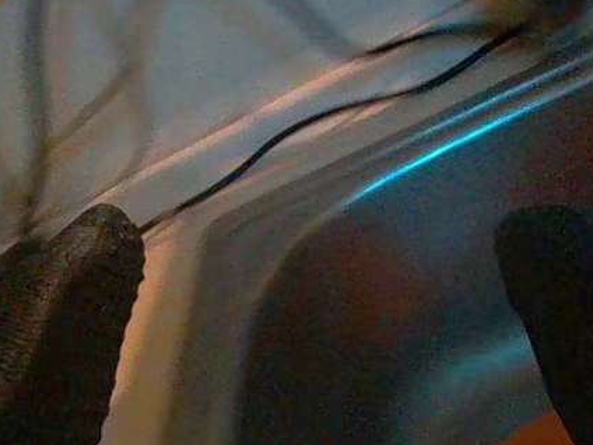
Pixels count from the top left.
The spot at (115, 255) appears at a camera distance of 8.8 centimeters.
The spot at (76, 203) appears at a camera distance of 45.3 centimeters.
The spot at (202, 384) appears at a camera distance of 26.7 centimeters.
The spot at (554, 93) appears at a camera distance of 32.4 centimeters.
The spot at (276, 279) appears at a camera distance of 31.8 centimeters.
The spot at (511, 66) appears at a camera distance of 36.0 centimeters.
